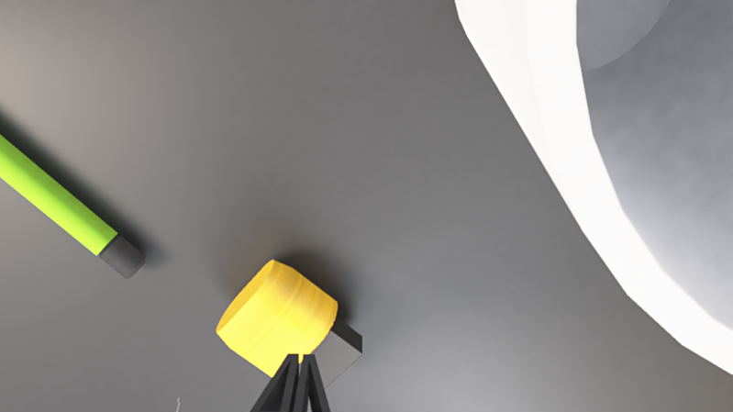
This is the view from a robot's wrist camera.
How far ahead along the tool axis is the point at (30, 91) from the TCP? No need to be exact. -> Around 3 cm.
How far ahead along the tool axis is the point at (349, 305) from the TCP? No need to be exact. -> Around 3 cm.
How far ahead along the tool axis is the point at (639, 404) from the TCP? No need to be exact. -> Around 3 cm.
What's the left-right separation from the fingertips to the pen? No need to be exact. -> 7 cm left.
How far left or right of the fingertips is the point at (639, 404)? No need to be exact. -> 11 cm right.
